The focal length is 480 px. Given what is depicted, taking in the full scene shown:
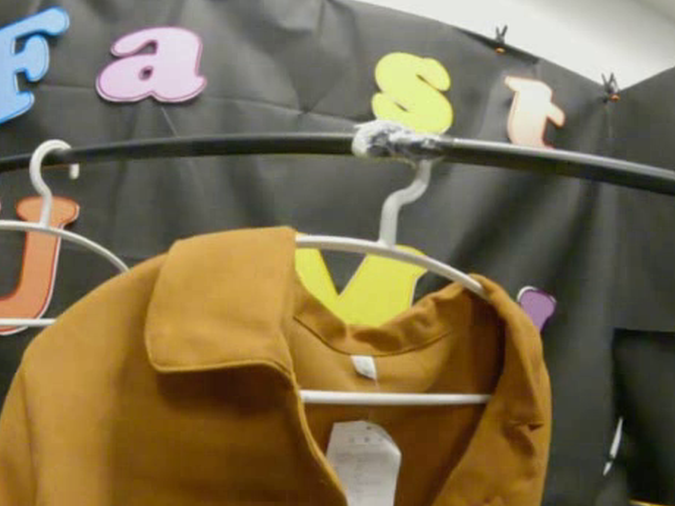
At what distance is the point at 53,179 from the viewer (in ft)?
2.41

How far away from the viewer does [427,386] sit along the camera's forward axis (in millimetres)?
285

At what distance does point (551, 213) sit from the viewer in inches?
36.70

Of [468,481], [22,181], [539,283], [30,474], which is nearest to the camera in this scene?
[30,474]

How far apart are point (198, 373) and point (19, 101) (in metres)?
0.89

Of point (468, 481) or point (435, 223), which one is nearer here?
point (468, 481)

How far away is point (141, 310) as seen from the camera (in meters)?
0.20

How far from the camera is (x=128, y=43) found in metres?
0.82

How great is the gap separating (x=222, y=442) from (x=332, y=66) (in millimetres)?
887

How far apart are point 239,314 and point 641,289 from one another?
997 mm

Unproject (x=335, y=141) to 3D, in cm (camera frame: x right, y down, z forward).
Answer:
(0.1, -7.9, 28.7)

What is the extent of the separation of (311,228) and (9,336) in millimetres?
578

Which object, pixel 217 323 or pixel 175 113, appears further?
pixel 175 113

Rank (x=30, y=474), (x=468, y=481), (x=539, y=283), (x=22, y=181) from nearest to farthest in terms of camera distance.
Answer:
(x=30, y=474), (x=468, y=481), (x=22, y=181), (x=539, y=283)

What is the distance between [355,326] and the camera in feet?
0.96

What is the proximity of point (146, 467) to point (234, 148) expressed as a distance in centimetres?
23.2

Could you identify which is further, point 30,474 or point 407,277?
point 407,277

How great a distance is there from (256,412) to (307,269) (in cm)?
59.9

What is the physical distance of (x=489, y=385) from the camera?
0.29 m

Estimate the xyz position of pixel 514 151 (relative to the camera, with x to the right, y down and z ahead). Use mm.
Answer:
(106, -70, 259)

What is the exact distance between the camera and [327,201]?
2.752ft

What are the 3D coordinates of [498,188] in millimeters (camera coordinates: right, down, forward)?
(328, -155, 910)

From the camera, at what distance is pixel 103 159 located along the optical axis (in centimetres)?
34.1
